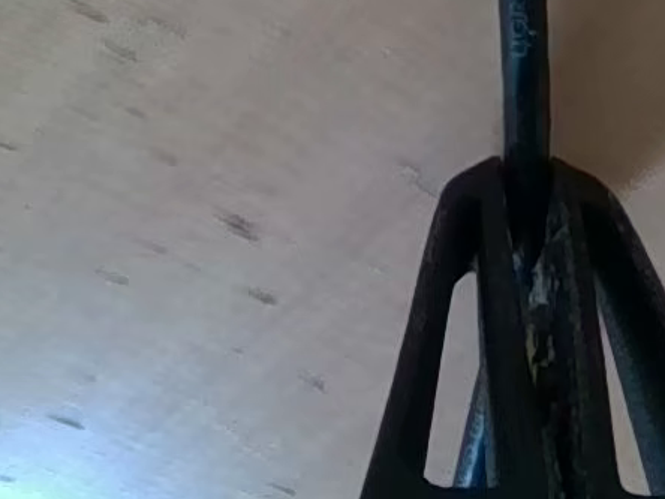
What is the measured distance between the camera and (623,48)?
3.72 inches

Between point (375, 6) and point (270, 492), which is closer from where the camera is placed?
point (375, 6)

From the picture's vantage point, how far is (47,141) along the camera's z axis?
0.110m

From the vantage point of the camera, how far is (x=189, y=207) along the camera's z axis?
0.111m

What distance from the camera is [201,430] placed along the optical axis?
0.416 feet

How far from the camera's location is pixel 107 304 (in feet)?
0.391

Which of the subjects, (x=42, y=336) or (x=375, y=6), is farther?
(x=42, y=336)

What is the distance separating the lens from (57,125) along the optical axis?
0.356 feet

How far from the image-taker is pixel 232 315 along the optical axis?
117 mm

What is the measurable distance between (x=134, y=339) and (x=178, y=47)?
38 millimetres

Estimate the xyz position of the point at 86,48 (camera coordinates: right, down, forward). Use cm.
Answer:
(-2.5, -2.1, 10.4)

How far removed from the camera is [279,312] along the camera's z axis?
0.116 m

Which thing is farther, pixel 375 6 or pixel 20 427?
pixel 20 427

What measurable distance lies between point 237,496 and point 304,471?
11 millimetres

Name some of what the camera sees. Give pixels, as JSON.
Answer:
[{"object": "ethernet cable", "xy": [523, 47]}]

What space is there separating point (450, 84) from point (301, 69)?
0.050 feet

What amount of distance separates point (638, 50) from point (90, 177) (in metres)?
0.060

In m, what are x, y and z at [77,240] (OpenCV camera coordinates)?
(-0.028, -0.001, 0.116)
